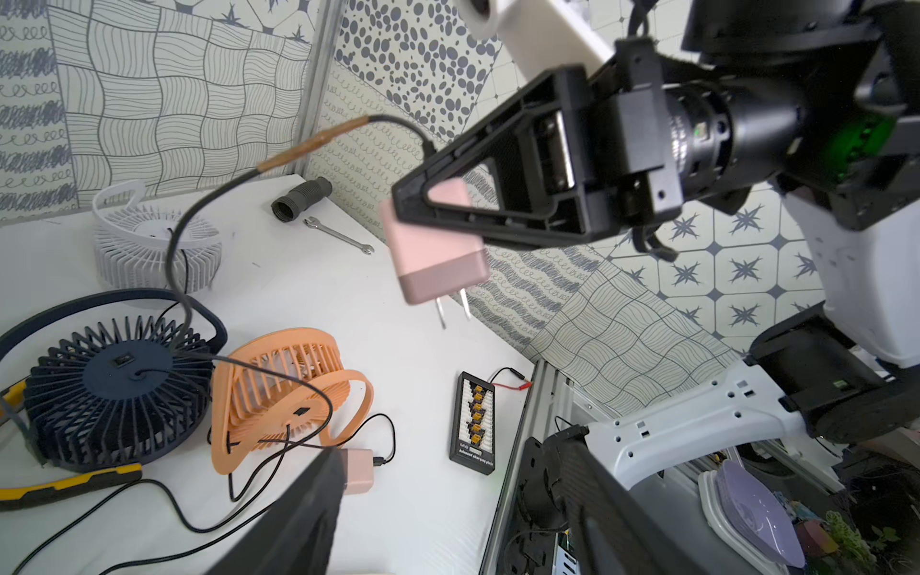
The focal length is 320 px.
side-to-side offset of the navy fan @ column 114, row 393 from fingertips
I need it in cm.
Left 30.1 centimeters
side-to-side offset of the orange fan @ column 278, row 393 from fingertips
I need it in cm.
Left 17.1 centimeters
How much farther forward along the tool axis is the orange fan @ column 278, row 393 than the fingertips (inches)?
6.8 inches
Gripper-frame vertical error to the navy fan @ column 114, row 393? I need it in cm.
Down 12.5 centimeters
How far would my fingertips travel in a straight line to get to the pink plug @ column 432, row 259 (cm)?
7.7 centimeters
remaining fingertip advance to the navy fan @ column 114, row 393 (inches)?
5.9 inches
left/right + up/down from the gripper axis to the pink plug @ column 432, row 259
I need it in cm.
Left 0.9 centimeters, up 3.1 centimeters
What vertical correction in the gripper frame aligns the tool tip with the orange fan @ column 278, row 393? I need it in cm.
Down 14.6 centimeters
